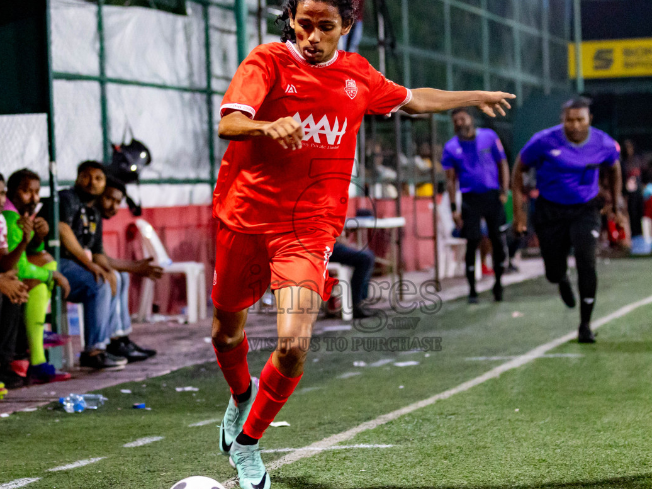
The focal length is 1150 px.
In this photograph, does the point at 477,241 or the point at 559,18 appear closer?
the point at 477,241

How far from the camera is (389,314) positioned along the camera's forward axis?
12.7 m

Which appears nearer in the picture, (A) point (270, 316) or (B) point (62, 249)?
(B) point (62, 249)

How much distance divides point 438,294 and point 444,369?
6.11 m

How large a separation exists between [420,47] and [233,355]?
17.0 meters

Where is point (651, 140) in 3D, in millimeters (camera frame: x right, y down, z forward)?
(10821, -3471, 37985)

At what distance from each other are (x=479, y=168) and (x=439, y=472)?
8.54 meters

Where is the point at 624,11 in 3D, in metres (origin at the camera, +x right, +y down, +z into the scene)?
(10.40, -8.11, 39.88)

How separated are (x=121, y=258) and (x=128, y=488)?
7755 mm

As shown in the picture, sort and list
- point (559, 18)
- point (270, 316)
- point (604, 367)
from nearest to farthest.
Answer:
point (604, 367) < point (270, 316) < point (559, 18)

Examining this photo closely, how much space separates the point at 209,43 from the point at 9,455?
9974mm

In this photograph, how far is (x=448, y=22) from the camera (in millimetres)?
23488

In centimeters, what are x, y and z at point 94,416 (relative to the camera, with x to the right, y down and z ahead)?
(-146, 109, 724)

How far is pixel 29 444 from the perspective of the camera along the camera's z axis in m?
6.34

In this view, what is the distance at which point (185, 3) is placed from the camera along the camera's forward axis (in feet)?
48.5

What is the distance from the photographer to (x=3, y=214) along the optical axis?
345 inches

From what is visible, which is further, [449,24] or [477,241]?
[449,24]

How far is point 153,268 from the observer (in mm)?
9931

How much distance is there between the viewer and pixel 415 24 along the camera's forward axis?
21.5 m

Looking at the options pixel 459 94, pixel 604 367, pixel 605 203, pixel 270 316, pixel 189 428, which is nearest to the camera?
pixel 459 94

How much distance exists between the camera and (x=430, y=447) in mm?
5780

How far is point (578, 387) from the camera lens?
7469 millimetres

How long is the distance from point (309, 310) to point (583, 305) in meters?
5.29
